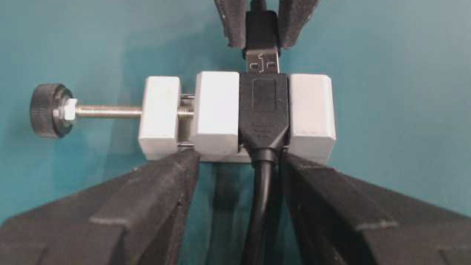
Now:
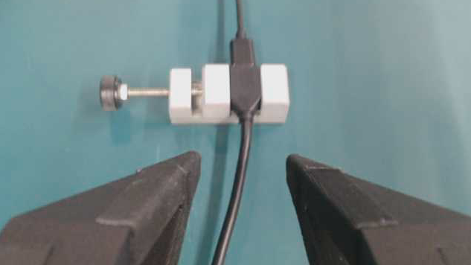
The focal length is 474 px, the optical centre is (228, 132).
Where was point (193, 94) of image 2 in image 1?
[180, 118]
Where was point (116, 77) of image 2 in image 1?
[59, 88]
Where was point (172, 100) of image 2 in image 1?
[147, 125]
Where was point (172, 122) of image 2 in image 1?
[147, 159]
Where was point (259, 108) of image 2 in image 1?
[285, 143]
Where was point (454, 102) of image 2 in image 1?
out of view
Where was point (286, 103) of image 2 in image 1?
[331, 136]
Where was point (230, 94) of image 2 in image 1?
[239, 119]
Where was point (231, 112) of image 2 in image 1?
[240, 148]
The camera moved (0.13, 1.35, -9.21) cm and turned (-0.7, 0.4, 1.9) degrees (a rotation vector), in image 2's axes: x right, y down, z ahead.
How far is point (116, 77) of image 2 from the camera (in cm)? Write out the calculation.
Same point in image 1: (59, 88)
Lens distortion: small
With the camera's turn undone = (59, 88) rotated by (0.7, -0.4, -1.9) degrees = (54, 88)
Parallax in x = 54 - 116 = -62 px
Pixels from centre = 54 - 228 = -174 px
Depth = (focal length * move right - pixels from centre * move ahead) / parallax = (474 * 0.13 - (-174) * (-9.21)) / (-62) = (61.62 - 1602.54) / (-62) = -1540.92 / (-62) = 24.9 cm
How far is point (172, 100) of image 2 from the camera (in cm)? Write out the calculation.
Same point in image 1: (147, 125)
Lens distortion: small
With the camera's turn undone = (147, 125) rotated by (0.7, -0.4, -1.9) degrees = (143, 122)
Parallax in x = 143 - 172 = -29 px
Pixels from centre = 143 - 228 = -85 px
Depth = (focal length * move right - pixels from centre * move ahead) / parallax = (474 * 0.13 - (-85) * (-9.21)) / (-29) = (61.62 - 782.85) / (-29) = -721.23 / (-29) = 24.9 cm
